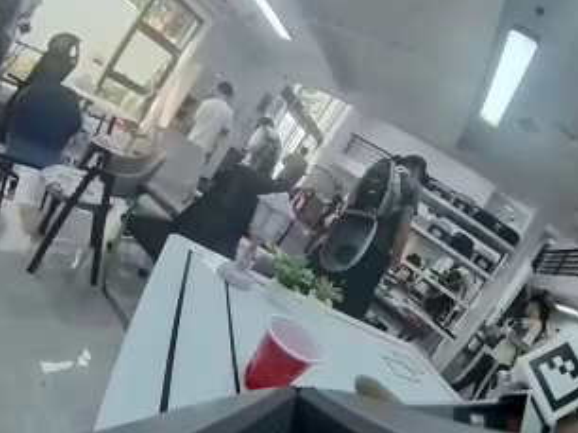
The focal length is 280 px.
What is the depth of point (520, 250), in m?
3.01
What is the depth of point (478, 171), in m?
3.23
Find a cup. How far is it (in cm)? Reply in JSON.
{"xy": [284, 352], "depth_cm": 27.1}
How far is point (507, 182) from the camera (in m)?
3.08
